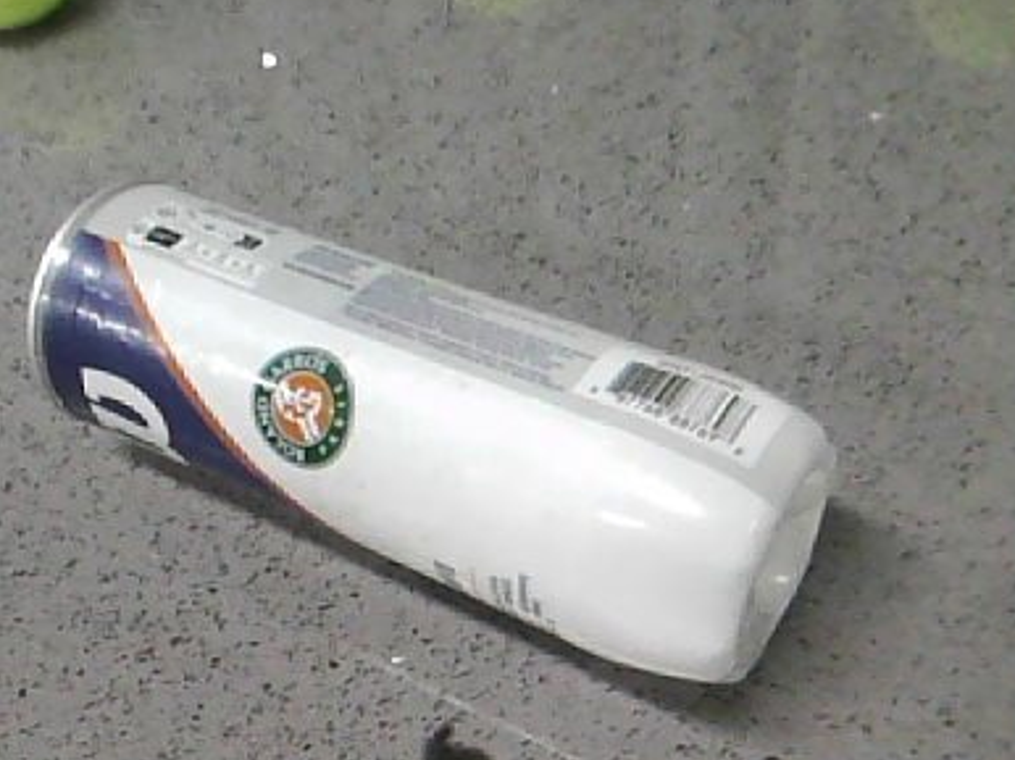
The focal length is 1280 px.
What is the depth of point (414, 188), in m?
0.444
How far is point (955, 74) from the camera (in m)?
0.429
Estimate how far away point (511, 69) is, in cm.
47.4
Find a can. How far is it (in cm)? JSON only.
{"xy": [608, 490], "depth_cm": 26.9}
